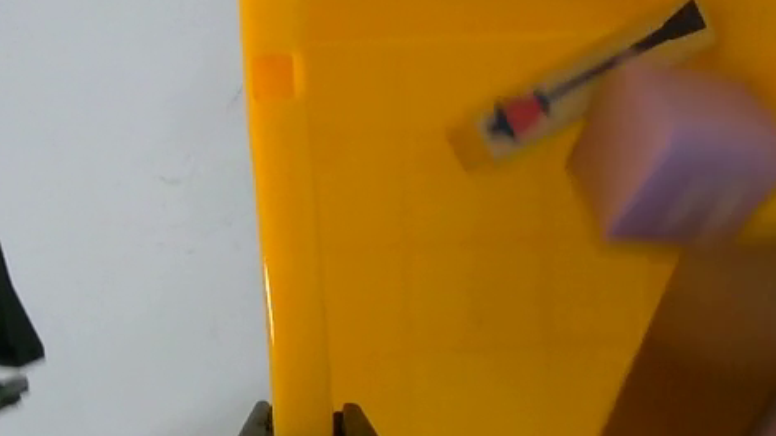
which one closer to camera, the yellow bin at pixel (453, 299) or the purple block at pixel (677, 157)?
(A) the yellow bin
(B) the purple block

(B)

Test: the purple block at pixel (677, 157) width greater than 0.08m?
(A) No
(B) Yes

(A)

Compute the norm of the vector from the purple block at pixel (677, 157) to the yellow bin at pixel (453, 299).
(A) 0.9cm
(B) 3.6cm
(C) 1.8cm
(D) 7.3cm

(D)

